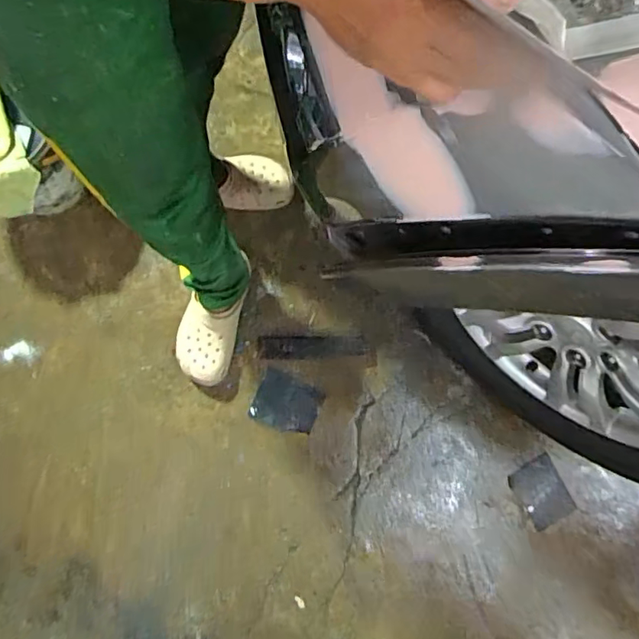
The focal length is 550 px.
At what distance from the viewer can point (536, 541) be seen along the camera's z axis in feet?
4.052

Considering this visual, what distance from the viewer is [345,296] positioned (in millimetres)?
1220

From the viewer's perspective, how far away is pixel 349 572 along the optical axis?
115.9cm

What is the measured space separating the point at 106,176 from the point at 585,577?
4.234 feet

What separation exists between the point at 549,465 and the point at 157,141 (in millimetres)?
1082

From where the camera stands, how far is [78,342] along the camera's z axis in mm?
1164

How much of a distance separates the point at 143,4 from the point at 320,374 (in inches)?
32.85

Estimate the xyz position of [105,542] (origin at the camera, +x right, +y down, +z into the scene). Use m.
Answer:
(-0.444, 0.462, 1.130)

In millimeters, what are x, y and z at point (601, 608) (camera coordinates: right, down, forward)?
(640, 656, 1235)

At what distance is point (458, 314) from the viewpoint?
1074 millimetres

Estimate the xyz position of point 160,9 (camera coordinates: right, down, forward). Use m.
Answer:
(-0.151, -0.296, 0.520)

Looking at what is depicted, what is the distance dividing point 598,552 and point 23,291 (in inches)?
55.68

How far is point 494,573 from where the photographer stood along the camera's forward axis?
3.954 ft

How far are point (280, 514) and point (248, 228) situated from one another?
61.5 cm

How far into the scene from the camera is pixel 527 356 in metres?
1.089

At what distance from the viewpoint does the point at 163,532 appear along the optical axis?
3.764 ft

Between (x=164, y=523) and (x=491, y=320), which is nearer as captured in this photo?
(x=491, y=320)

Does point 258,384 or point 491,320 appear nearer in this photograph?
point 491,320

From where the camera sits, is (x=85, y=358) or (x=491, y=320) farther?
(x=85, y=358)

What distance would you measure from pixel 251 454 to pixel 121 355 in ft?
1.143

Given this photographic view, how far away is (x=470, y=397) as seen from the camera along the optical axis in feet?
4.071
